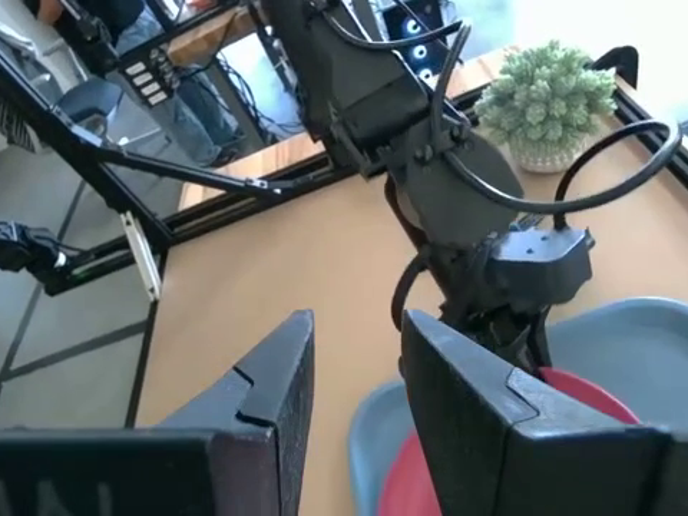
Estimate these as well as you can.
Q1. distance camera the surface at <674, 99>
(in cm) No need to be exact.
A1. around 193cm

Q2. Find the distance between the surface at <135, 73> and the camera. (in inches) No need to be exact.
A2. around 76in

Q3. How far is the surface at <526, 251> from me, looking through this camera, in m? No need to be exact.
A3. around 0.30m

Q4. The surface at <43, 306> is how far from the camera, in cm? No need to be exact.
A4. around 271cm

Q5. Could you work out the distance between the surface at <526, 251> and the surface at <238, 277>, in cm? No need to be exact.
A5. around 53cm

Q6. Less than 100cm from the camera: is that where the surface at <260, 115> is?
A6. no

